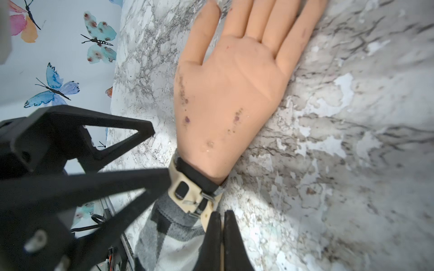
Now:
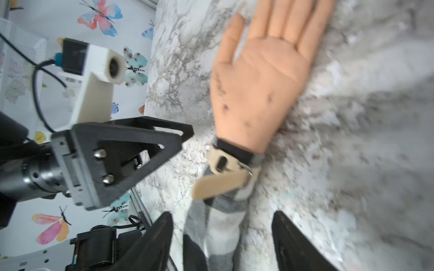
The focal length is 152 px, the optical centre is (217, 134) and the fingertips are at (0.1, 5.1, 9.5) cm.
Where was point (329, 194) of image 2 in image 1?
[323, 240]
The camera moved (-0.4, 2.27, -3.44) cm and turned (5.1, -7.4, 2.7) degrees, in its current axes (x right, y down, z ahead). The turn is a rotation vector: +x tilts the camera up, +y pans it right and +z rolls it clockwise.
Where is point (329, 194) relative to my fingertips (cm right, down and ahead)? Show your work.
Same point in image 1: (323, 240)
Lens distortion: small
With the camera's turn undone = (323, 240) rotated by (-5.1, 7.4, -2.7) degrees = (372, 269)
Parallax in y = 269 - 194 = 75 px
Pixels from centre = 269 - 134 = 135 px
Depth = (focal length · move down - pixels from centre · move ahead) / parallax = (152 · 2.27 - 135 · (-3.44)) / 75 = (345.04 - (-464.4)) / 75 = 809.44 / 75 = 10.8 cm
Right of the camera ≈ 7.9 cm
Down from the camera ≈ 4.0 cm
From the fingertips = (right, down, depth) - fingertips = (7.9, 4.0, 10.8) - (0.1, 5.1, 9.5) = (7.8, -1.1, 1.3) cm
Is that point where the fingertips would close? no
